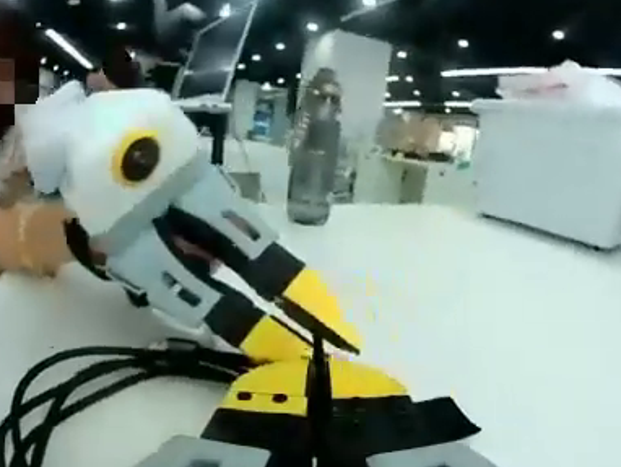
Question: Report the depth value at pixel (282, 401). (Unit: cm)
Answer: 8.3 cm

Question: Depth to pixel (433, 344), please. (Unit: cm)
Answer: 23.1 cm

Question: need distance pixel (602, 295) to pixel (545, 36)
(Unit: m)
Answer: 4.796 m

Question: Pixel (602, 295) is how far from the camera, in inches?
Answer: 12.0 in

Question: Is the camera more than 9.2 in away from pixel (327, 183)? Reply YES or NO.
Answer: YES

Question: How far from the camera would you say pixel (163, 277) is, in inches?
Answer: 6.5 in

